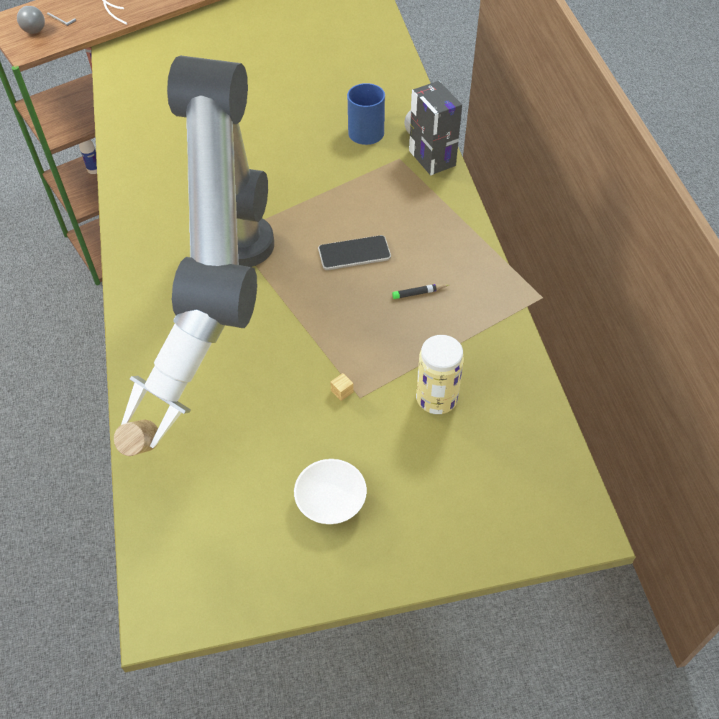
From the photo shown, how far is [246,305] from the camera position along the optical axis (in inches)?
52.83

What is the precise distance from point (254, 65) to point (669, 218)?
3.595 feet

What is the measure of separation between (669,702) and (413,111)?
146.3 centimetres

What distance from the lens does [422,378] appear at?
1468mm

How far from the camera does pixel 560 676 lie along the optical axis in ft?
6.597

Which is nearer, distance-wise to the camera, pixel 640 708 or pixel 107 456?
pixel 640 708

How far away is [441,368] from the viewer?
1419 millimetres

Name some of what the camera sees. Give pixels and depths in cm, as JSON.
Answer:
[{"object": "block", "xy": [341, 387], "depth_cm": 153.4}, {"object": "mug", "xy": [366, 117], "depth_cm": 191.0}]

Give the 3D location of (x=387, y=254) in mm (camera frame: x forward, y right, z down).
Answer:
(1754, 58, -216)

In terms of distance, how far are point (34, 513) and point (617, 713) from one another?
1.540m

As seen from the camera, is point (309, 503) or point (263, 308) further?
point (263, 308)

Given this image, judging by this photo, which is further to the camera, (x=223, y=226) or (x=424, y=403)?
(x=424, y=403)

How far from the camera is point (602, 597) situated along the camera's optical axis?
83.59 inches

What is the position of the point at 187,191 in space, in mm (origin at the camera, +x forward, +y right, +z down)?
(1883, -379, -369)

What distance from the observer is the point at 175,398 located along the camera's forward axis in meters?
1.358

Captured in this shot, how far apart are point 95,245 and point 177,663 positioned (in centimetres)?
142.6

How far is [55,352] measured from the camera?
8.500 feet

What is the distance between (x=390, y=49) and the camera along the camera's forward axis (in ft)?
7.190
